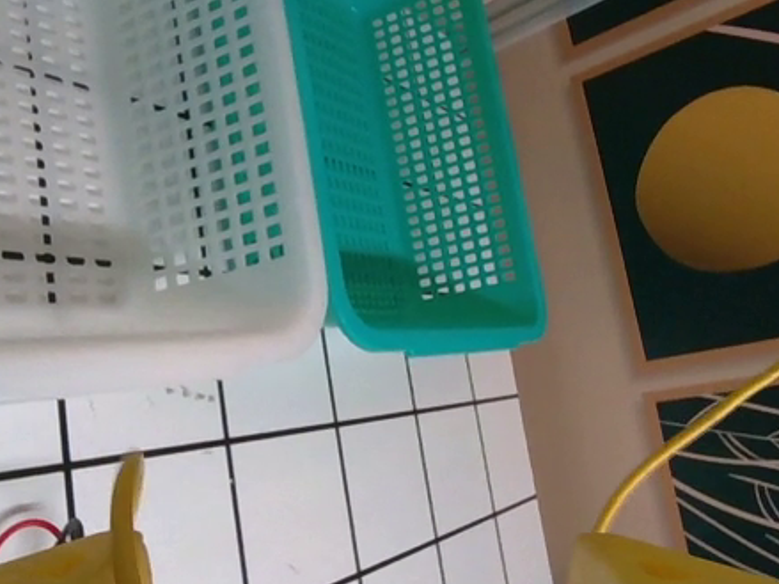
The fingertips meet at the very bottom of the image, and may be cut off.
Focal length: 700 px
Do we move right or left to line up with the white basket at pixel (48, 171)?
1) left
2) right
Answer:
1) left
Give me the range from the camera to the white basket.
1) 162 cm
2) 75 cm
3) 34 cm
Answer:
3) 34 cm
